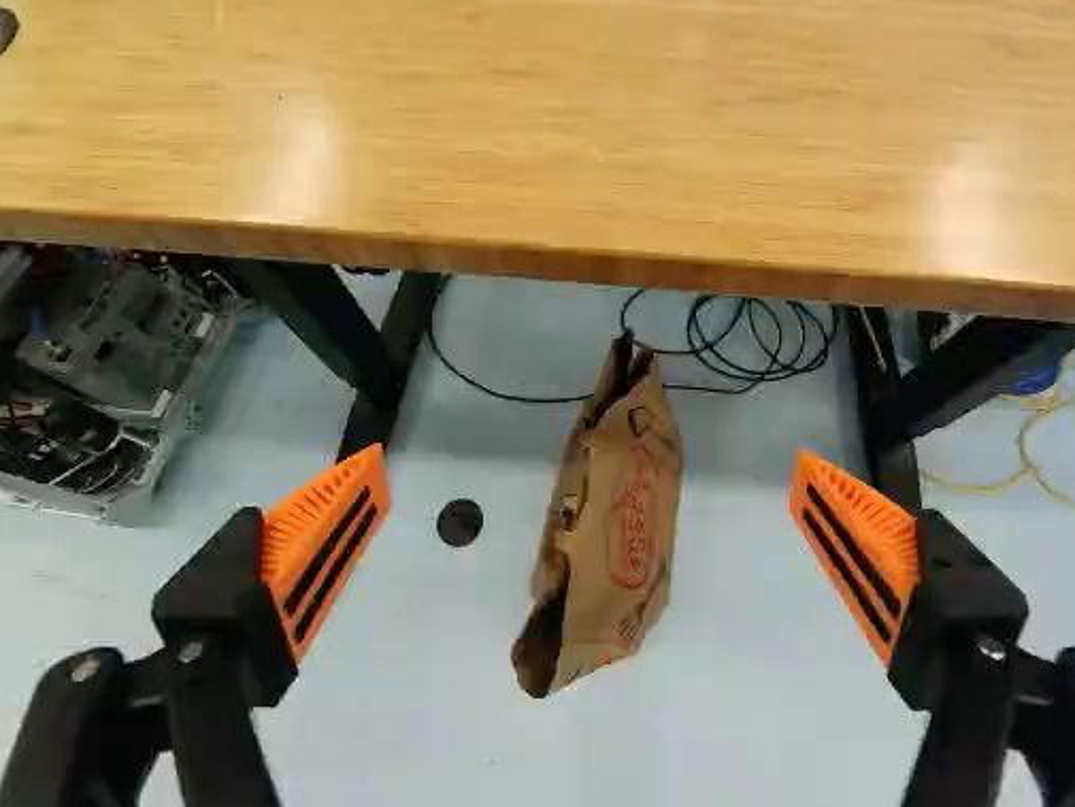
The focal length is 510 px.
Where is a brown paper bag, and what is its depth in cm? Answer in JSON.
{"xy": [603, 567], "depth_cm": 56.6}
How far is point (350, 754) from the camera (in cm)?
67.5
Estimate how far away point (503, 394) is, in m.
0.941
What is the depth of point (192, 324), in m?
0.855
